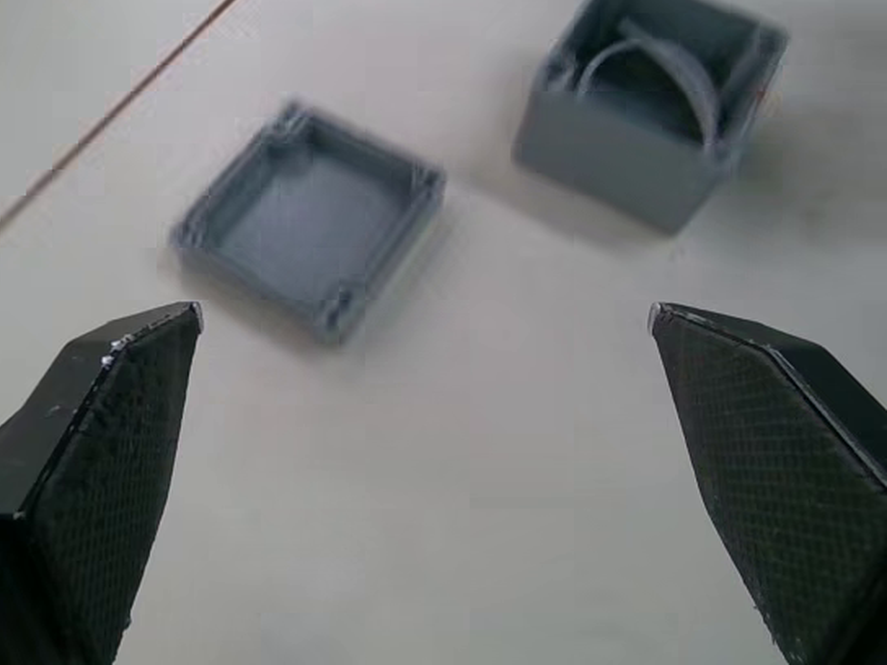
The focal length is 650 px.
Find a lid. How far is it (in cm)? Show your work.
Location: (308, 217)
Opposite edges: (228, 164), (398, 266)
Span in the image = √((398 - 228)² + (266 - 164)²) = 198 px
Physical span ≈ 7.2 cm
Depth = focal length × physical span / span in the image = 650 × 7.2 / 198 = 23.6 cm
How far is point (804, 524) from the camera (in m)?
0.07
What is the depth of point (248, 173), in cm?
23.6
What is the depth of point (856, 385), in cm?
6.8
